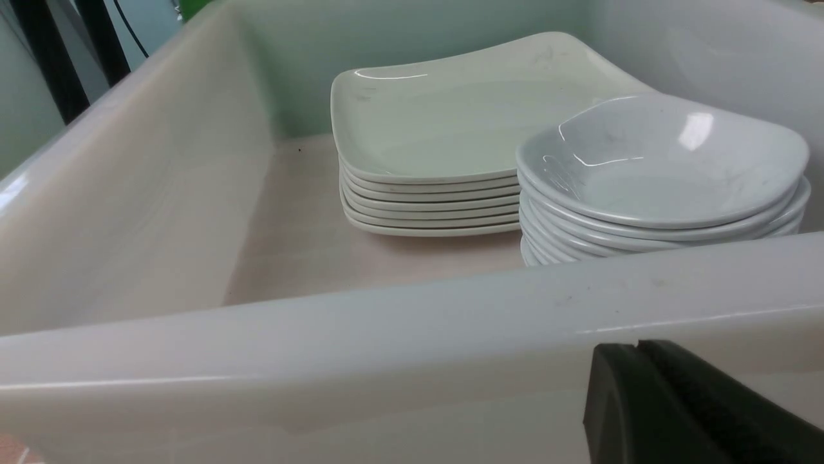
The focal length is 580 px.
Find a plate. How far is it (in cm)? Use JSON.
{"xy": [436, 118], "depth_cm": 51.4}
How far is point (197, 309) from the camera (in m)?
0.362
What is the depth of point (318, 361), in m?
0.132
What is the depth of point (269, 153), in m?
0.563
